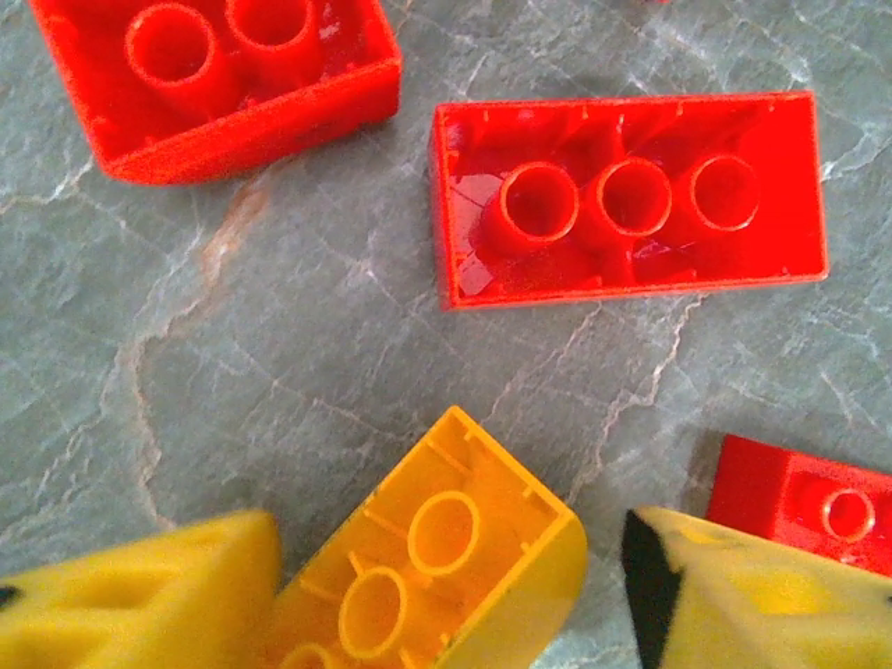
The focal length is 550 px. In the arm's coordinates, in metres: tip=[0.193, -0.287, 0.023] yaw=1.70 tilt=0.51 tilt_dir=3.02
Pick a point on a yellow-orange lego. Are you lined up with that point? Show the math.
Yellow-orange lego: at (434, 570)
Spot straight below the gripper: (446, 538)
Gap right in the picture ≈ -0.003 m
Gap up in the picture ≈ 0.000 m
Picture right, in the arm's axes = (cos(yaw), sin(yaw)) = (cos(1.70), sin(1.70)) = (-0.129, 0.992)
Picture up, in the arm's axes = (-sin(yaw), cos(yaw)) = (-0.992, -0.129)
Move = gap right · picture right + gap up · picture up = -0.003 · (-0.129, 0.992) + 0.000 · (-0.992, -0.129) = (0.000, -0.003) m
New position = tip + move = (0.193, -0.287) + (0.000, -0.003) = (0.193, -0.290) m
Distance to move = √(0.000² + (-0.003)²) = 0.003 m
Lined up (within 0.02 m)? 0.003 < 0.02, so yes
